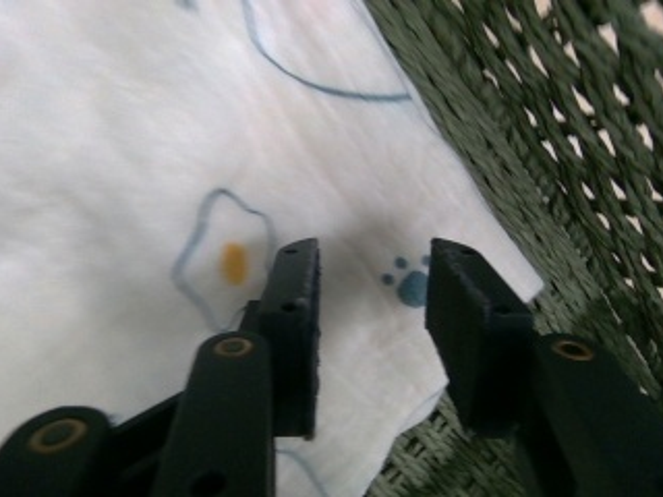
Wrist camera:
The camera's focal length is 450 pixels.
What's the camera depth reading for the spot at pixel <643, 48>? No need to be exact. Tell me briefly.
About 9 centimeters from the camera.
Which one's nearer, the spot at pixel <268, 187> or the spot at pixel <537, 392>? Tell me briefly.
The spot at pixel <537, 392>, I think.
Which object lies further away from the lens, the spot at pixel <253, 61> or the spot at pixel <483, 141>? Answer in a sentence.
The farther one is the spot at pixel <483, 141>.
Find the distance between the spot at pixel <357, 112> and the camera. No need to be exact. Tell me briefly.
Roughly 13 centimeters from the viewpoint.
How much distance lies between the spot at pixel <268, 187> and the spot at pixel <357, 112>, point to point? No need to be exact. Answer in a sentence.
The distance is about 3 centimeters.
